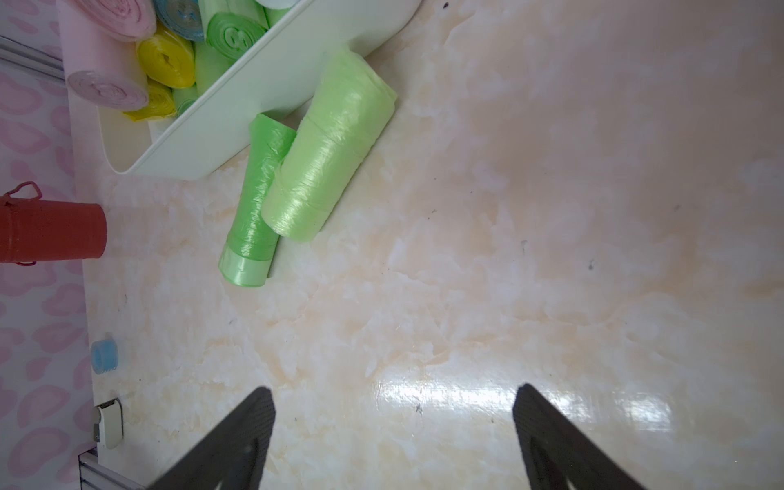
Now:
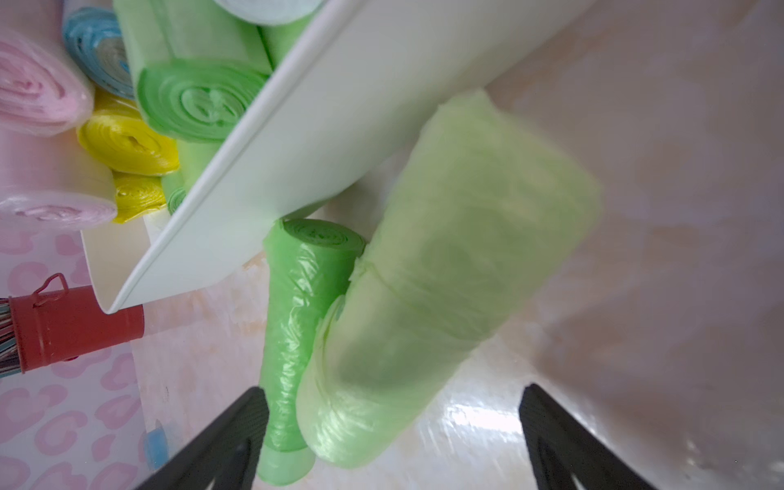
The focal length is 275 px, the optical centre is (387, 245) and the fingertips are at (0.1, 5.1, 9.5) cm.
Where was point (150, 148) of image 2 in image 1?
[175, 67]
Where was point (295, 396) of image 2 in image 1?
[261, 211]
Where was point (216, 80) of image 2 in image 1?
[243, 26]
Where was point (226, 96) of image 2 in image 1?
[245, 35]
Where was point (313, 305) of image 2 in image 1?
[275, 159]
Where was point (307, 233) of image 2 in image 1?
[276, 120]
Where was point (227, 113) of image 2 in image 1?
[243, 44]
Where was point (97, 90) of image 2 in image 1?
[158, 23]
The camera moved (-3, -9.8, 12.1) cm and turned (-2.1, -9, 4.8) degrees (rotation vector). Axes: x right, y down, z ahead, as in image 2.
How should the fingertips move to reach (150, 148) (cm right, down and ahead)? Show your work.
In image 1: (175, 67)
Lens distortion: small
With the camera's turn undone = (175, 67) rotated by (2.1, 9, -4.8) degrees = (220, 87)
Parallax in x = 220 - 150 = 70 px
Pixels from centre = 220 - 387 = -167 px
Depth = (focal length * move right - pixels from centre * move ahead) / parallax = (275 * (-3) - (-167) * 12.1) / 70 = (-825 - (-2020.7)) / 70 = 1195.7 / 70 = 17.1 cm
Right of the camera ≈ -14.8 cm
Down from the camera ≈ -5.7 cm
From the fingertips = (right, down, depth) - fingertips = (-14.8, -5.7, 17.1) - (0.1, 5.1, 9.5) = (-14.9, -10.8, 7.6) cm
If I closed now, would that point be between the fingertips? no
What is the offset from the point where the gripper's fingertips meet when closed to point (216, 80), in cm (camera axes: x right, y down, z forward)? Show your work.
In image 1: (243, 26)
Lens distortion: small
With the camera's turn undone = (243, 26) rotated by (2.1, 9, -4.8) degrees = (274, 36)
Parallax in x = 274 - 216 = 58 px
Pixels from centre = 274 - 387 = -113 px
Depth = (focal length * move right - pixels from centre * move ahead) / parallax = (275 * (-3) - (-113) * 12.1) / 58 = (-825 - (-1367.3)) / 58 = 542.3 / 58 = 9.3 cm
Right of the camera ≈ -5.8 cm
Down from the camera ≈ -5.2 cm
From the fingertips = (right, down, depth) - fingertips = (-5.8, -5.2, 9.3) - (0.1, 5.1, 9.5) = (-5.9, -10.3, -0.2) cm
If I closed now, would that point be between the fingertips? no
